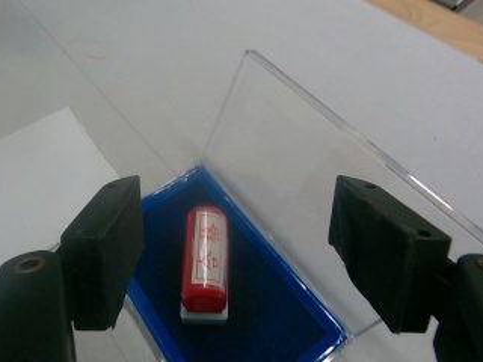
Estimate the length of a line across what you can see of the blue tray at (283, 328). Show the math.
True size: about 7.9 cm
Edge pixels: (159, 345), (270, 248)
Apparent size = sqrt((270 - 159)^2 + (345 - 248)^2) = 147 px
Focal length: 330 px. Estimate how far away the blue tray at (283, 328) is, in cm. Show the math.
Distance from the camera = focal length * true size / apparent size = 330 * 7.9 / 147 = 17.7 cm
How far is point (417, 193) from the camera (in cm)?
23.1
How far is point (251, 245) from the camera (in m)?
0.193
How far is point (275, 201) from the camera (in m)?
0.227
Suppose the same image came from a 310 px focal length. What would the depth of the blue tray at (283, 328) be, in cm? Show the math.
Distance from the camera = focal length * true size / apparent size = 310 * 7.9 / 147 = 16.7 cm
